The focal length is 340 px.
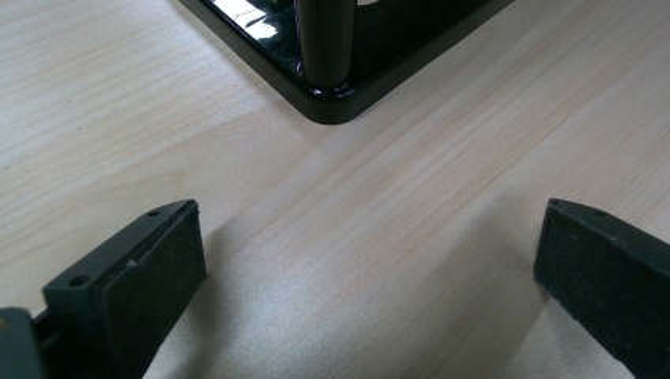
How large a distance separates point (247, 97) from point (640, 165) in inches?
5.36

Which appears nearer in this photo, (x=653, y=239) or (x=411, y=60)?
(x=653, y=239)

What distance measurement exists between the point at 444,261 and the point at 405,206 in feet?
0.065

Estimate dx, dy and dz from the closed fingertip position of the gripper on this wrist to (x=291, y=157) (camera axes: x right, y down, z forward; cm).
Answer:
(-2.4, -1.8, 0.0)

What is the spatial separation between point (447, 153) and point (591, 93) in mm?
64

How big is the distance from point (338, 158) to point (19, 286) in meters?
0.098

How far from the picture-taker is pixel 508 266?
0.322ft

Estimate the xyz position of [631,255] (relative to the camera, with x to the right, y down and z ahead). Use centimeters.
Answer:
(5.4, 1.2, 6.2)

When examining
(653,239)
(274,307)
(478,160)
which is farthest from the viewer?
(478,160)

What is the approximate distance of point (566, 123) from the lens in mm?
120

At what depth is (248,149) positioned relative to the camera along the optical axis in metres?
0.115

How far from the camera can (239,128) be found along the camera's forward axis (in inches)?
4.66

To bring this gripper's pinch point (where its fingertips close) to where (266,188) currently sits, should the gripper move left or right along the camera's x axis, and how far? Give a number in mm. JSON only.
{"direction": "left", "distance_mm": 31}

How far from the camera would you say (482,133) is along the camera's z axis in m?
0.118

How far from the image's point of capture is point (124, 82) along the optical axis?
0.127 metres

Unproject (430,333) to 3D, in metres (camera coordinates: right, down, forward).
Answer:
(0.025, 0.038, 0.090)

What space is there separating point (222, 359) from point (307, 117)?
78 millimetres

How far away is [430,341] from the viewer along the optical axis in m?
0.089

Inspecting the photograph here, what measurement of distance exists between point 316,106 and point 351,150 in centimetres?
1.9

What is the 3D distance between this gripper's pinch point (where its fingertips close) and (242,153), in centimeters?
4.5

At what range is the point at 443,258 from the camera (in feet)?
0.325

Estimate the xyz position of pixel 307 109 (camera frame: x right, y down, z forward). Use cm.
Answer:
(-1.0, -2.7, 11.7)

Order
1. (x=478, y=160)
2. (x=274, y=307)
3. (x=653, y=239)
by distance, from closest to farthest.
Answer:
(x=653, y=239), (x=274, y=307), (x=478, y=160)

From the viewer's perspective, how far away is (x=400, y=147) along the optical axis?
116mm

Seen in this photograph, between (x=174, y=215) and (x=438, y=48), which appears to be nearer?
(x=174, y=215)

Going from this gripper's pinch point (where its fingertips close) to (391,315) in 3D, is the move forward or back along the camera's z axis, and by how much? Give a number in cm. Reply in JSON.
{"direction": "back", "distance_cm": 2.1}

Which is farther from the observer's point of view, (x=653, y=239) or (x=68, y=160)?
(x=68, y=160)
